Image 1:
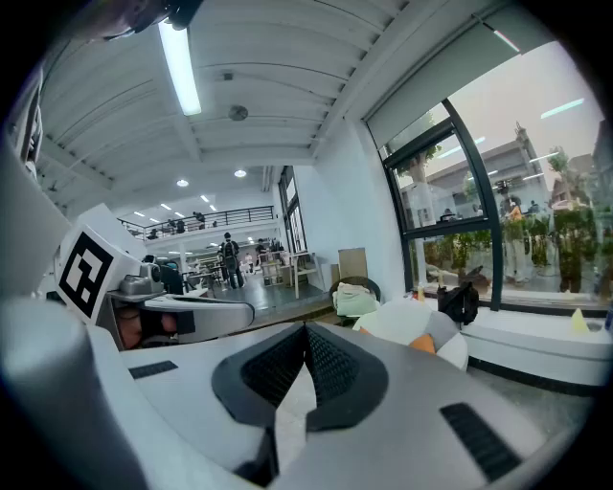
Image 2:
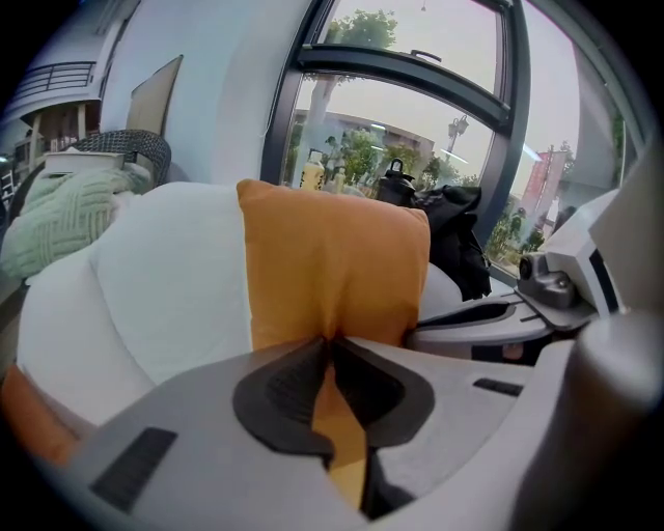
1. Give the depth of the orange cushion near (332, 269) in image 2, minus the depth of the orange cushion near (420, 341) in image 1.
-64.8 cm
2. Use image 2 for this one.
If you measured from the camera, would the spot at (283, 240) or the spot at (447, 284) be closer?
The spot at (283, 240)
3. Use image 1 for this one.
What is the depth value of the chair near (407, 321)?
96.2 cm
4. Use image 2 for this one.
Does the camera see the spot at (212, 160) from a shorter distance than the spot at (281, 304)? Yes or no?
No
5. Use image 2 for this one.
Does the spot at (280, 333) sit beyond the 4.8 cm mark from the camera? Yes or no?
Yes
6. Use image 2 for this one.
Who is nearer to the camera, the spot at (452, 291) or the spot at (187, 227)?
The spot at (187, 227)
